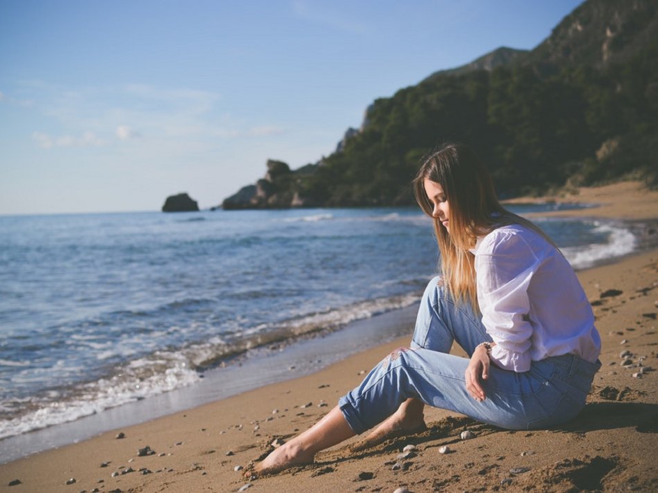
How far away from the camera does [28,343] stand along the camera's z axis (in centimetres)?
740

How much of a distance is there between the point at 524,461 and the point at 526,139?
2662 inches

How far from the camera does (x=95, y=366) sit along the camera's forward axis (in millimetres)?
6384

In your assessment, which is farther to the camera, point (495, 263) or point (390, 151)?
point (390, 151)

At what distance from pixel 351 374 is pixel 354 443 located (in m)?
2.38

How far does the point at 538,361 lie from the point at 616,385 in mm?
1355

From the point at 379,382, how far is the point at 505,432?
0.67 m

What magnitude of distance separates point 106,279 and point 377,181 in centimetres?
5755

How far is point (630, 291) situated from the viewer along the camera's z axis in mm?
7424

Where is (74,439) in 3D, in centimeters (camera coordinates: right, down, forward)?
(-218, 165, 441)

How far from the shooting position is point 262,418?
14.0ft

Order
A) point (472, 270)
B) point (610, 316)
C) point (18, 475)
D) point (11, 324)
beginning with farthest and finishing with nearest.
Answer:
point (11, 324)
point (610, 316)
point (18, 475)
point (472, 270)

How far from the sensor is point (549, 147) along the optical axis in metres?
63.9

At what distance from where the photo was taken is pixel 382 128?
7593 centimetres

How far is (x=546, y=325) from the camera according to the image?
2.21m

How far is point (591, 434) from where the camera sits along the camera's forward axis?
2379 mm

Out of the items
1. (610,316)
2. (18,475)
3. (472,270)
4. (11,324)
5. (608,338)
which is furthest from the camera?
(11,324)

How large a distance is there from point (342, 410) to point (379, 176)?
224 ft

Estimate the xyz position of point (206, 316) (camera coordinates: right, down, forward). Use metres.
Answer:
(-2.11, 1.21, 8.92)

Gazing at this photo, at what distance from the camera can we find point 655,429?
2.35 m

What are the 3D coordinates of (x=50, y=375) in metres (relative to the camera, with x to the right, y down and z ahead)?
(-3.28, 1.52, 6.06)

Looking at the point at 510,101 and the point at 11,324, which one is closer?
the point at 11,324

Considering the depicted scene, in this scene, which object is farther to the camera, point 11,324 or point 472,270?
point 11,324
